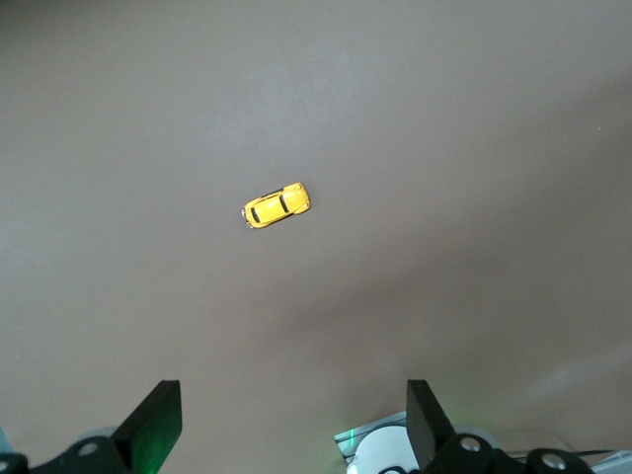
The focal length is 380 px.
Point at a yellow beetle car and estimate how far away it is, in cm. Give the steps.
Location: (288, 201)
Edge pixels: (245, 218), (307, 194)
Span in pixels = sqrt((307 - 245)^2 + (218 - 194)^2) = 66 px
Real span: about 10.7 cm
Depth = focal length * real span / span in pixels = 380 * 10.7 / 66 = 61.6 cm
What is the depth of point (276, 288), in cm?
66.5
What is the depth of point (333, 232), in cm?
64.2
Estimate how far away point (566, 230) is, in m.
0.631
